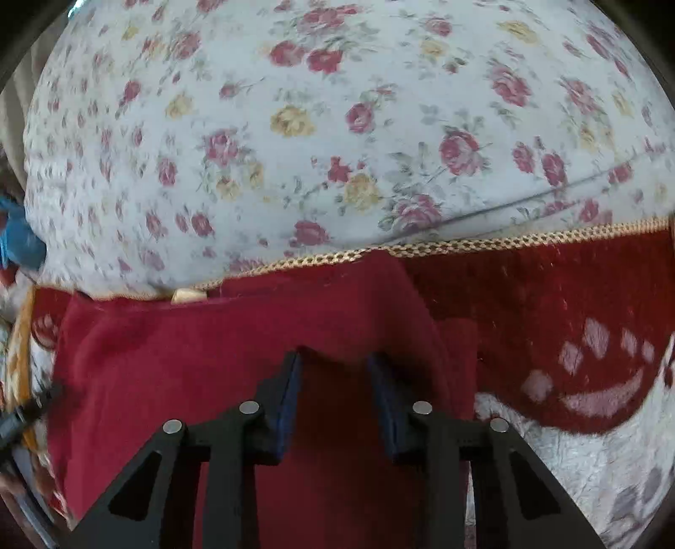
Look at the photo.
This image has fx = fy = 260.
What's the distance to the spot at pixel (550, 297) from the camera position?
Roughly 120 millimetres from the viewpoint.

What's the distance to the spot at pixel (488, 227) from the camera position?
Roughly 147 millimetres from the viewpoint.

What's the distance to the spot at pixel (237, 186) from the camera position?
Roughly 166 millimetres from the viewpoint.

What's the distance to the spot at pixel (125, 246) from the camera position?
Roughly 229 millimetres from the viewpoint.

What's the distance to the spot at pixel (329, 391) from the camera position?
Roughly 110 millimetres from the viewpoint.

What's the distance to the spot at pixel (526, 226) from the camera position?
Roughly 139 millimetres from the viewpoint.

